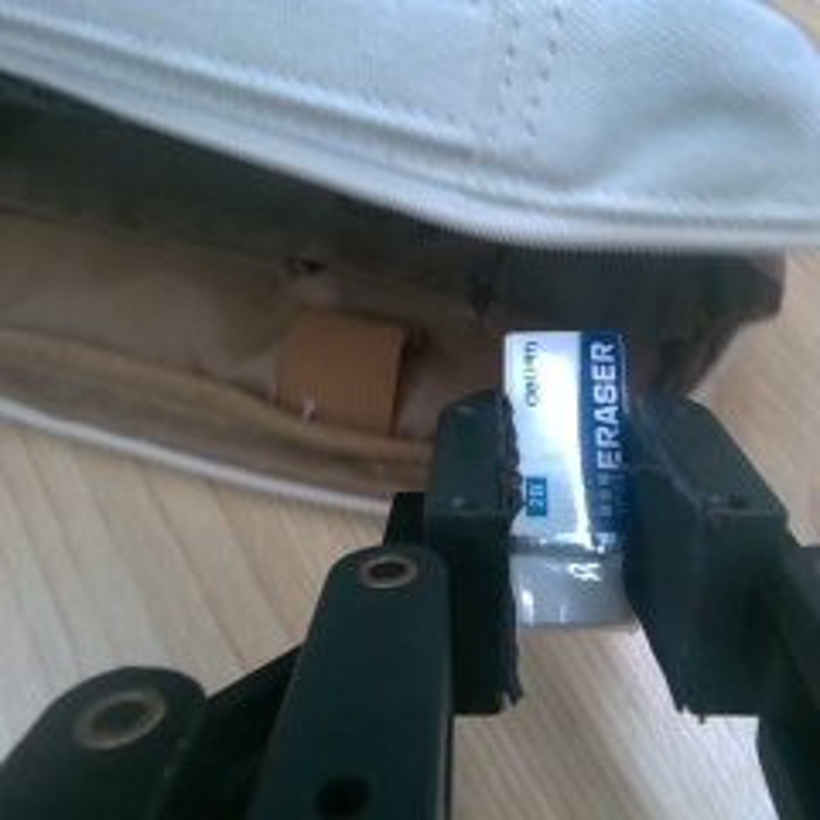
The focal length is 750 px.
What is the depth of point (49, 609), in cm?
14.9
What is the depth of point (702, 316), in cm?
14.8
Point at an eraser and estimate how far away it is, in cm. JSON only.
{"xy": [568, 462], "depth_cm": 8.9}
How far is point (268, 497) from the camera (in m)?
0.157
